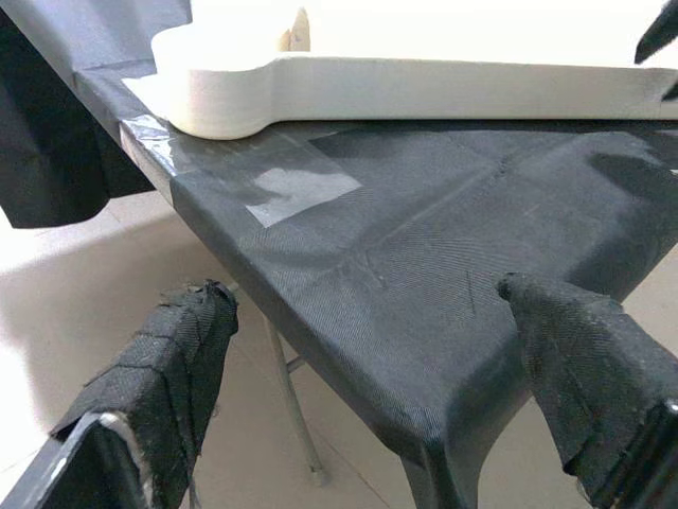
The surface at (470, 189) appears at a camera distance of 0.21 meters.
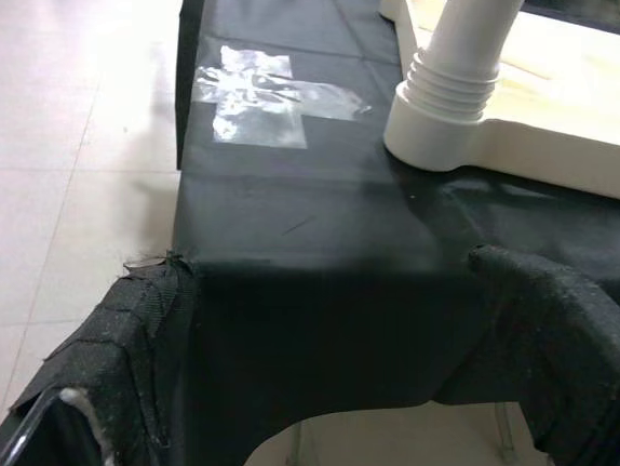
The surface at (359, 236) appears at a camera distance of 0.19 meters.
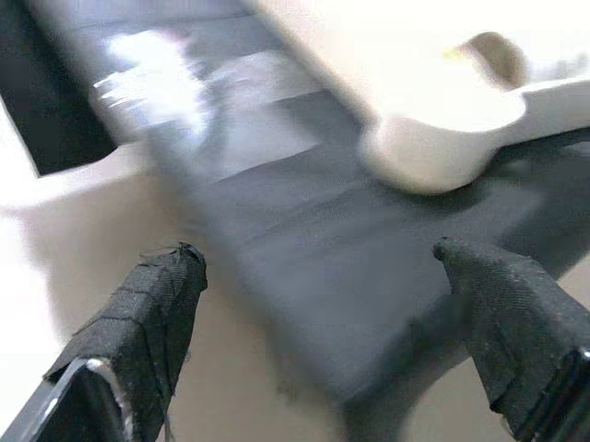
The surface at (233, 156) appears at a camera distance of 0.22 meters.
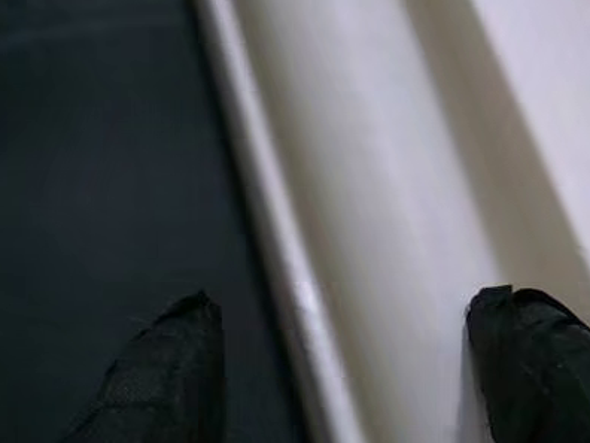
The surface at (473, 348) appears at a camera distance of 0.10 meters.
